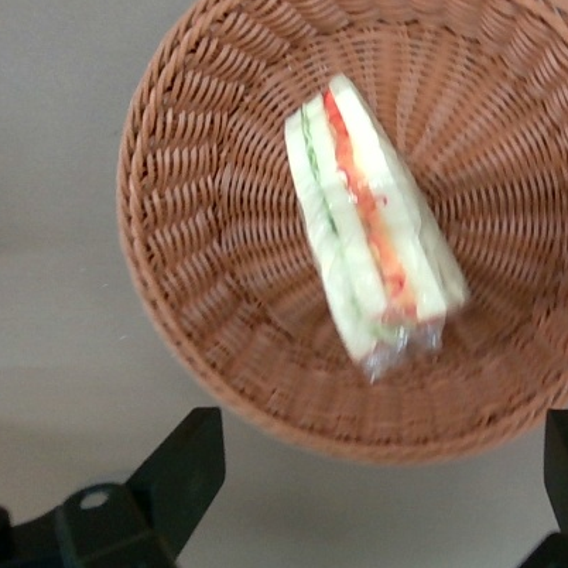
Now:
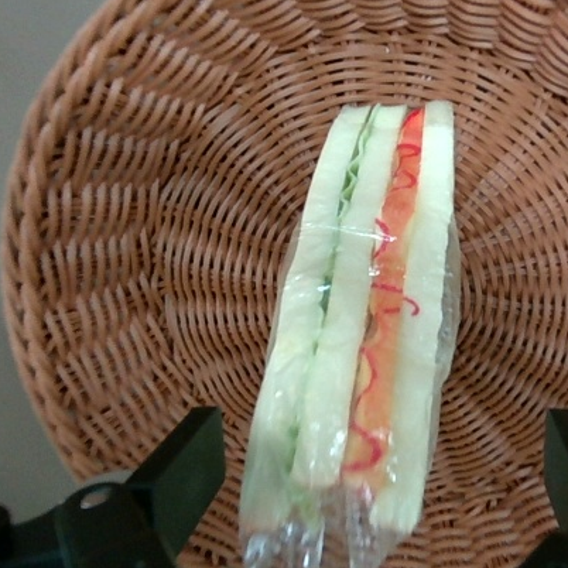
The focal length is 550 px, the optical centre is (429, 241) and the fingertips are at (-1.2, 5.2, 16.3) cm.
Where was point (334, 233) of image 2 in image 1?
[319, 191]
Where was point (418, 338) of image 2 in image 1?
[394, 214]
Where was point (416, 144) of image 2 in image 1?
[337, 113]
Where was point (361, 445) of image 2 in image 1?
[391, 284]
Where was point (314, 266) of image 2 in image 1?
[318, 213]
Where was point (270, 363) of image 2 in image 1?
[323, 275]
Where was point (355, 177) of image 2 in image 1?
[313, 153]
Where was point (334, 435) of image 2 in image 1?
[371, 281]
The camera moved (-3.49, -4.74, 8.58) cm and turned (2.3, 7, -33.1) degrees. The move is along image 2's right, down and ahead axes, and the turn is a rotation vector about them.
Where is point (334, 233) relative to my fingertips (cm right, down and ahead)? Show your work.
Same point in image 1: (319, 191)
Lens distortion: small
Without the rotation = (319, 191) rotated by (-2.3, -7, 33.1) degrees = (292, 139)
Shift in y = 139 − 233 = -94 px
Pixels from centre = 139 − 241 = -102 px
Depth = (focal length × move down − pixels from centre × move ahead) / shift = (550 × (-4.74) − (-102) × 8.58) / (-94) = (-2607 − (-875.16)) / (-94) = -1731.84 / (-94) = 18.4 cm
Right of the camera = (x − centre x) × depth / focal length = (334 − 429) × 18.4 / 550 = -3.2 cm
Down from the camera = (y − centre y) × depth / focal length = (233 − 241) × 18.4 / 550 = -0.3 cm
Offset = (right, down, depth) − fingertips = (-3.2, -0.3, 18.4) − (-1.2, 5.2, 16.3) = (-2.0, -5.5, 2.1) cm
Is that point where the fingertips would close? no
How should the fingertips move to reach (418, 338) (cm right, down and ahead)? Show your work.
Same point in image 1: (394, 214)
Lens distortion: small
Without the rotation = (394, 214) rotated by (-2.3, -7, 33.1) degrees = (344, 201)
Shift in y = 201 − 338 = -137 px
Pixels from centre = 201 − 241 = -40 px
Depth = (focal length × move down − pixels from centre × move ahead) / shift = (550 × (-4.74) − (-40) × 8.58) / (-137) = (-2607 − (-343.2)) / (-137) = -2263.8 / (-137) = 16.5 cm
Right of the camera = (x − centre x) × depth / focal length = (418 − 429) × 16.5 / 550 = -0.3 cm
Down from the camera = (y − centre y) × depth / focal length = (338 − 241) × 16.5 / 550 = 2.9 cm
Offset = (right, down, depth) − fingertips = (-0.3, 2.9, 16.5) − (-1.2, 5.2, 16.3) = (0.9, -2.3, 0.2) cm
Is that point where the fingertips would close? no
